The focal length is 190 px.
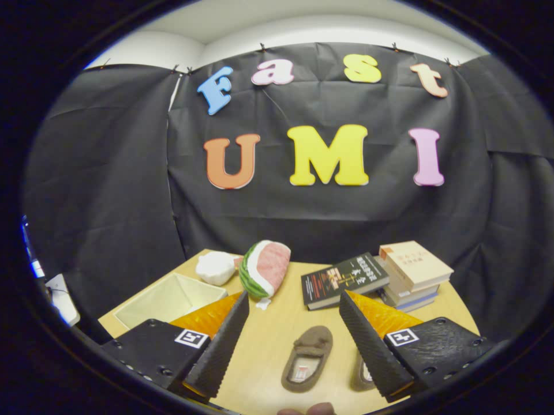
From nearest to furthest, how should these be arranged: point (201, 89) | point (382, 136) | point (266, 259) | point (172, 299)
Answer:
point (172, 299)
point (266, 259)
point (382, 136)
point (201, 89)

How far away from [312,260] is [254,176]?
54.5 cm

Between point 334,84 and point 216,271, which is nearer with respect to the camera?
point 216,271

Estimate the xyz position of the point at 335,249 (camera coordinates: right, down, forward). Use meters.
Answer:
(0.269, 0.224, 0.815)

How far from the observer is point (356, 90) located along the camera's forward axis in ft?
2.11

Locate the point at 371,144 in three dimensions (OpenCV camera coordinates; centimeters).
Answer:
(40.2, -32.0, 68.6)

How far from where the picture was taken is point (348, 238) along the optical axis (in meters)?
0.79

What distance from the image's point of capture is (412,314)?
33.7 cm

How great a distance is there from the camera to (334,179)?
774mm

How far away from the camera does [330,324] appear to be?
395 millimetres

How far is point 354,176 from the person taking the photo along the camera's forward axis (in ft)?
2.43

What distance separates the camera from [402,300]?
0.35 m

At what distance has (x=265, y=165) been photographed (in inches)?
34.33

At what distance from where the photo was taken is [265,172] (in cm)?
87.5

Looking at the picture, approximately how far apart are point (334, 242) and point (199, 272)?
1.954ft

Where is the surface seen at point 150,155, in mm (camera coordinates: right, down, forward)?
(-797, -366, 901)

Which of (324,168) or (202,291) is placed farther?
(324,168)

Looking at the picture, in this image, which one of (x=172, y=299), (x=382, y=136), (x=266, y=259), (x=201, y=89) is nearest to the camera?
(x=172, y=299)

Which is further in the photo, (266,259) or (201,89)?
(201,89)

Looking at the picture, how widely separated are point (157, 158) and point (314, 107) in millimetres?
964

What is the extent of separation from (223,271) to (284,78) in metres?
1.07

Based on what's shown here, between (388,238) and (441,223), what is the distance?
0.30m

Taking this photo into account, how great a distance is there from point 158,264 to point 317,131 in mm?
1242
